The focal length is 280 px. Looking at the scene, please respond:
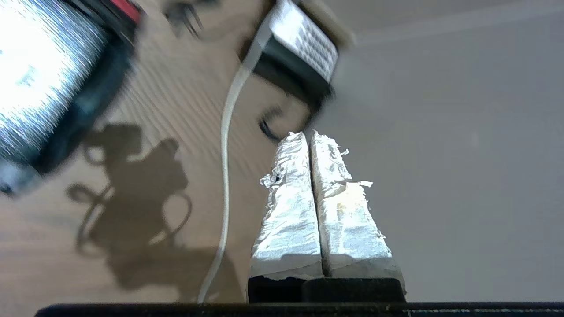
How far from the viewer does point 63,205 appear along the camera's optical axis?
0.436m

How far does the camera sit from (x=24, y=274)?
42.0 centimetres

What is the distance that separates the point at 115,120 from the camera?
0.462 metres

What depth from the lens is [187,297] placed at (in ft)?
1.959

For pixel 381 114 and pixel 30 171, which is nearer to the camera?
pixel 30 171

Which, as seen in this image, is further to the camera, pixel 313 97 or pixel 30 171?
pixel 313 97

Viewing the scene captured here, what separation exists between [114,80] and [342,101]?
0.478 meters

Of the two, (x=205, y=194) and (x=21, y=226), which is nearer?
(x=21, y=226)

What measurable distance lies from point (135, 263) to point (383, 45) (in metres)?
0.665

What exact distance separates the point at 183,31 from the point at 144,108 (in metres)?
0.153

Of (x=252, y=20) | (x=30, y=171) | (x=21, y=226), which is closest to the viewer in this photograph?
(x=30, y=171)

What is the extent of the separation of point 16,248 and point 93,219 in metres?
0.099

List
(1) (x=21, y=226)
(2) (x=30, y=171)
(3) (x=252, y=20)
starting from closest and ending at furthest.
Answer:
(2) (x=30, y=171) → (1) (x=21, y=226) → (3) (x=252, y=20)

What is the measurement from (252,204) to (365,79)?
38.6 cm

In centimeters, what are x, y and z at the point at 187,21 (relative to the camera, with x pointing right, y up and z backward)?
(-17.0, 24.6, -50.3)

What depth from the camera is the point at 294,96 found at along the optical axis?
67.1cm

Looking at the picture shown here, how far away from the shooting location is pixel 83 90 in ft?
1.009

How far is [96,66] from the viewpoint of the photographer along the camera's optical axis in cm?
31.1

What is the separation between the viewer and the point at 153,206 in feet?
1.716

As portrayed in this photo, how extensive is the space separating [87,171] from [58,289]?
0.642ft

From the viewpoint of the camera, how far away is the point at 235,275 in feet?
2.217

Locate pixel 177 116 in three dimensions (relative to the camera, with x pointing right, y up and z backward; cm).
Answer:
(-19.5, 7.9, -52.4)

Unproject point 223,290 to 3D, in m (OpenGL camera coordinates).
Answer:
(-0.139, -0.305, -0.659)
